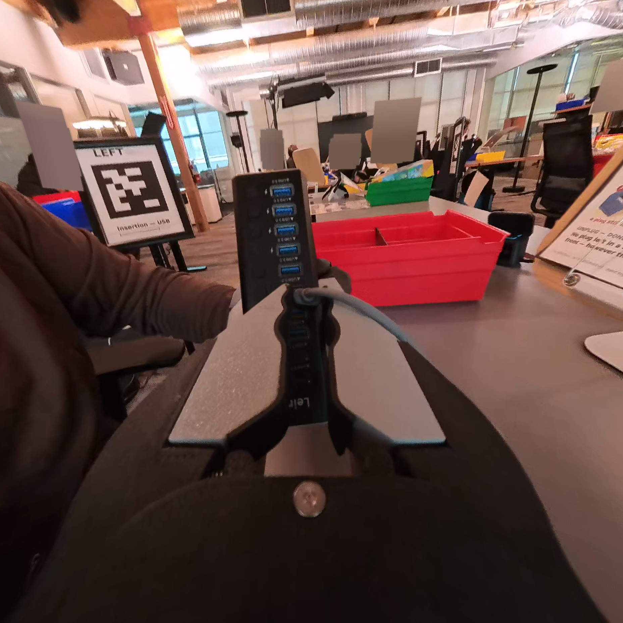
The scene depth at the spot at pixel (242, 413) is 0.2 feet.
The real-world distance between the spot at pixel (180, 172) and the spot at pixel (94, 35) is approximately 6.1 feet.
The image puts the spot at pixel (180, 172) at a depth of 15.1 feet.
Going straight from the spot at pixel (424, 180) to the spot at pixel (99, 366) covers 4.3 feet.
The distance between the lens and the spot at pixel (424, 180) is 3.9 feet.
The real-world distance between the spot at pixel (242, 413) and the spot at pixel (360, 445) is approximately 0.1 feet.
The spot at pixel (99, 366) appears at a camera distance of 1.6 feet.
